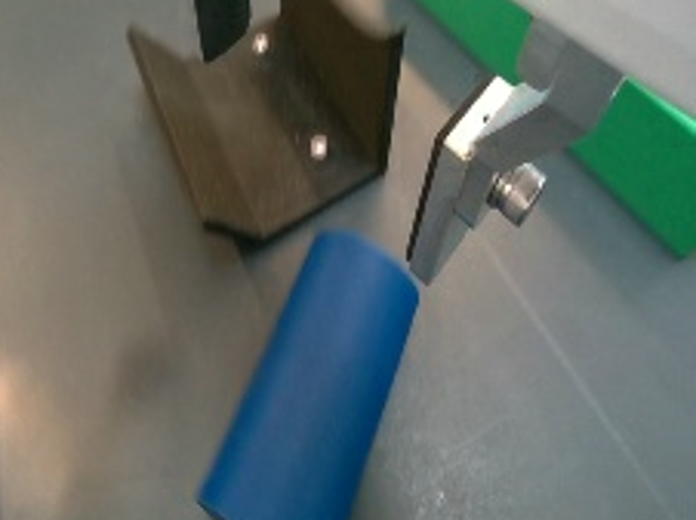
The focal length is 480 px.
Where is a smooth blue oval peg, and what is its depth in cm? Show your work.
Pixel: (287, 475)
Opposite edges: (254, 379), (375, 433)
Apparent size = √((375 - 254)² + (433 - 379)²) = 133 px
Physical size ≈ 4.9 cm
Distance = focal length · physical size / apparent size = 480 · 4.9 / 133 = 17.7 cm
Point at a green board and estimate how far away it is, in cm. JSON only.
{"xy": [642, 149], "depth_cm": 23.3}
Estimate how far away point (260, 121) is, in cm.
28.1
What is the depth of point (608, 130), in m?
0.245
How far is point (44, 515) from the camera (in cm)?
19.8
